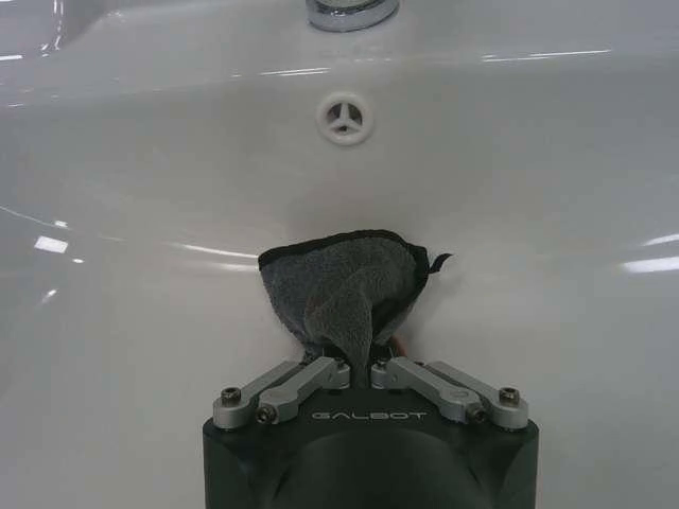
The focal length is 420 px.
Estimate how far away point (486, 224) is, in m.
0.229
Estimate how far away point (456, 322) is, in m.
0.234
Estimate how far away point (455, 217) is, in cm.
23.0
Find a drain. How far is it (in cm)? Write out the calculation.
Location: (345, 122)
Edge pixels: (316, 119), (372, 119)
Size in pixels = 372 - 316 = 56 px
Actual size ~ 2.8 cm
Distance from the camera = focal length * actual size / size in pixels = 420 * 2.8 / 56 = 21.0 cm
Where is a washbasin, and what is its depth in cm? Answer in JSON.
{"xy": [168, 153], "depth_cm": 22.9}
